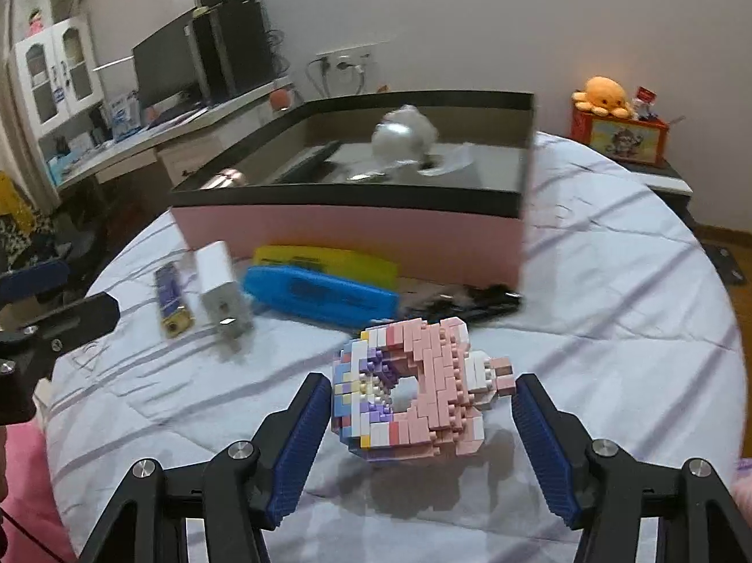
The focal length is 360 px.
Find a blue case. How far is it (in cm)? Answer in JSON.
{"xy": [323, 297], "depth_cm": 18.2}
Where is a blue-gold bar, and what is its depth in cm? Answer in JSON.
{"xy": [171, 294], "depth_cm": 20.1}
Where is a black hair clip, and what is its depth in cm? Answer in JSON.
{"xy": [467, 303], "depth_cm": 18.0}
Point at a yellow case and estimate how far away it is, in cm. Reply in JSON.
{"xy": [323, 260], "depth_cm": 19.9}
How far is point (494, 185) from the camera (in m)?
0.271
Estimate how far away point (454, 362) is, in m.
0.107
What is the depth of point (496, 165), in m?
0.298
